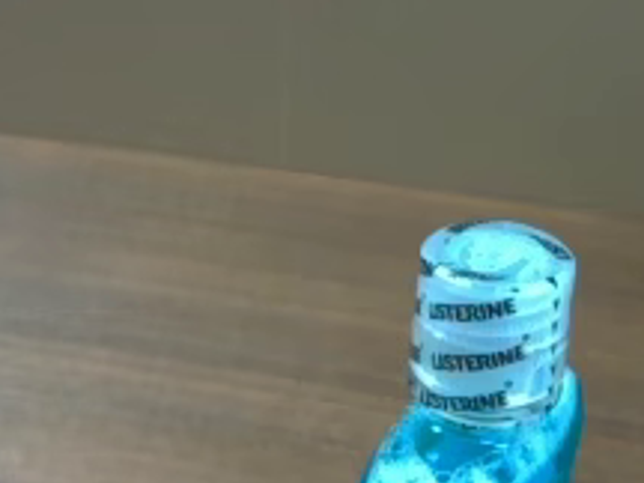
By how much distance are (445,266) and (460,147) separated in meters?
0.45

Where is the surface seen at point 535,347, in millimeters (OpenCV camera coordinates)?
(42, 21, 184)

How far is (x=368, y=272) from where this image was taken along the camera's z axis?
541mm

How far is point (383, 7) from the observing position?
0.60m

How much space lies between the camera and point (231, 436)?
41.4 cm

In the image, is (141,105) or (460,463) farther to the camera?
(141,105)

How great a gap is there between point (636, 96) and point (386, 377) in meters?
0.26

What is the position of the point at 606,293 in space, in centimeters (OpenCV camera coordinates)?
(15.8, 2.9, 52.1)

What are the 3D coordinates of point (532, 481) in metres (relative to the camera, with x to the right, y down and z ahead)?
(0.042, 0.048, 0.189)

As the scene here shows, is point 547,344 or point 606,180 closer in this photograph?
point 547,344

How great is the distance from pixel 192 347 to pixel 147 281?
71 mm

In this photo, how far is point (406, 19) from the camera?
0.60 meters

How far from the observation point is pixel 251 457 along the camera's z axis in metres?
0.40

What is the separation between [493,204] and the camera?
625 mm

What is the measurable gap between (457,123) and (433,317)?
0.45 m

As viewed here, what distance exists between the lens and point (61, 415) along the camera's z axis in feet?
1.40

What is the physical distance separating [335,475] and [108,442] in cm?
9.6

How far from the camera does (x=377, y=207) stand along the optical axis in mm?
617

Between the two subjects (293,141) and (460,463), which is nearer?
(460,463)

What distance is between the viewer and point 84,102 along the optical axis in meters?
0.69

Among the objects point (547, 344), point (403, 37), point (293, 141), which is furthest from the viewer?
point (293, 141)

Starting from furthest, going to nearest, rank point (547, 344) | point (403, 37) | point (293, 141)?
1. point (293, 141)
2. point (403, 37)
3. point (547, 344)

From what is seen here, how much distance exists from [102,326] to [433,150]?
0.25m
